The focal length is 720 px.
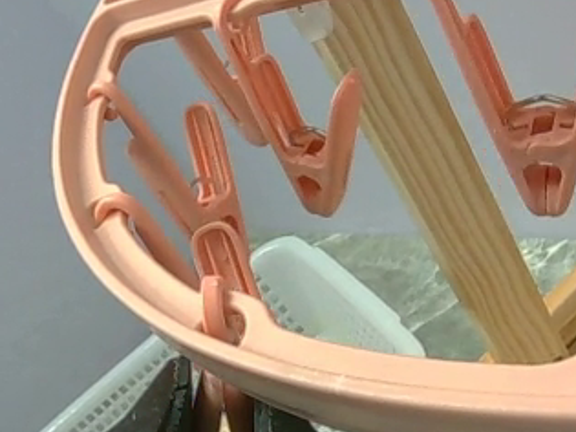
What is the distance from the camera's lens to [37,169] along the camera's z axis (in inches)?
31.29

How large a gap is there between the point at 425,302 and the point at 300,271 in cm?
12.1

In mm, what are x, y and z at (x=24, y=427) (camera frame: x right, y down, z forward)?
(-295, 236, 771)

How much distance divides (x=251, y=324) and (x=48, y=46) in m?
0.772

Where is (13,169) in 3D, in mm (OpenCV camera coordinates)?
(-299, -50, 775)

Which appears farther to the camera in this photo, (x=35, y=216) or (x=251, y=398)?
(x=35, y=216)

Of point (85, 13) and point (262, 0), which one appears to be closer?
point (262, 0)

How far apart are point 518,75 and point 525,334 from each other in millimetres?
202

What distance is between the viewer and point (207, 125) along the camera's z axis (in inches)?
7.58

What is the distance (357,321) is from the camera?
1.906ft

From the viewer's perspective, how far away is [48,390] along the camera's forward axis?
31.19 inches

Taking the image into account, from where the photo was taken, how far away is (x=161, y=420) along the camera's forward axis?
10.6cm

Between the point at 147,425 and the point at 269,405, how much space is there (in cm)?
2.1

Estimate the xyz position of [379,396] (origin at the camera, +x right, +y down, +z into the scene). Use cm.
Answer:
(1.2, 2.3, 9.2)

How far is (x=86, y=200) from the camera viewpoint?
6.57 inches

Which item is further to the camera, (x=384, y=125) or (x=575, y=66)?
(x=575, y=66)

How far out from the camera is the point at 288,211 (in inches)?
34.49

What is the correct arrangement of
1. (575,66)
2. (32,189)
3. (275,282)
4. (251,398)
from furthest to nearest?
(32,189), (275,282), (575,66), (251,398)

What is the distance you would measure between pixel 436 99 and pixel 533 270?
0.959 ft

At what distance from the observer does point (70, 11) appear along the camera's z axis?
2.638 ft

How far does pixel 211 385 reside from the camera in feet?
0.412

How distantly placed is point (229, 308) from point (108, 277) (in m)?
0.031

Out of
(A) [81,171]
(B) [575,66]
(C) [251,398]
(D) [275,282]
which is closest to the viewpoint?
(C) [251,398]
